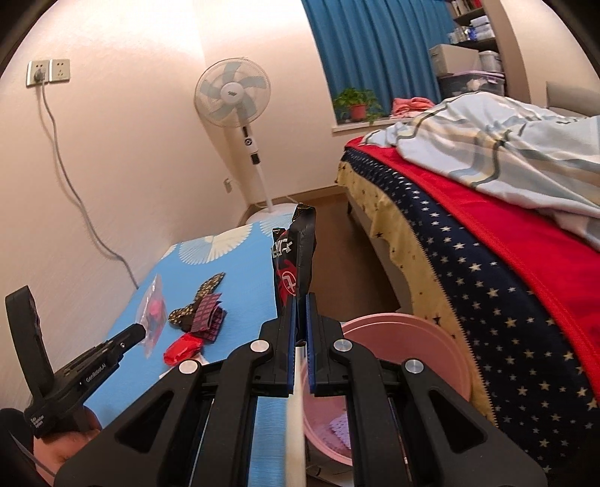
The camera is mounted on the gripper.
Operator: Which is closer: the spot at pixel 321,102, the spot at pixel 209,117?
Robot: The spot at pixel 209,117
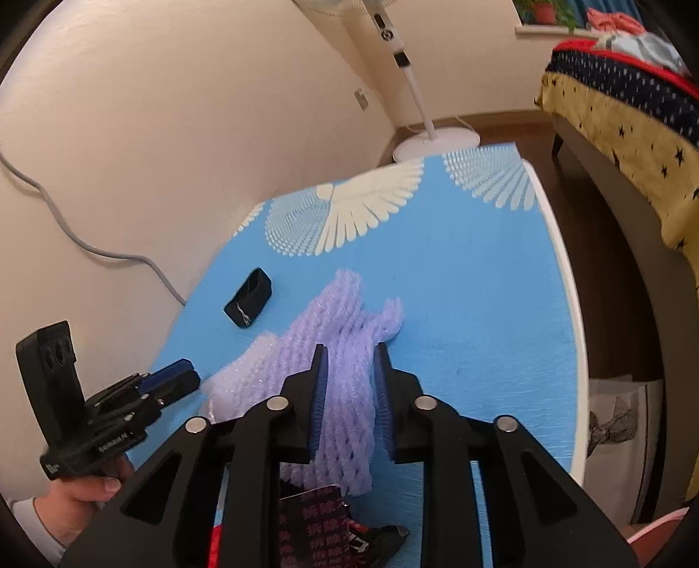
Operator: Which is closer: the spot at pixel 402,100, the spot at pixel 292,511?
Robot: The spot at pixel 292,511
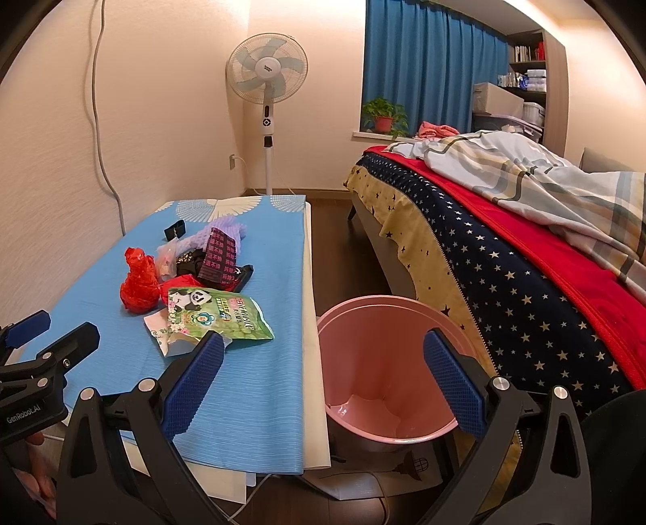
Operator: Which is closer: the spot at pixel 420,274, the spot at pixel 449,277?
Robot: The spot at pixel 449,277
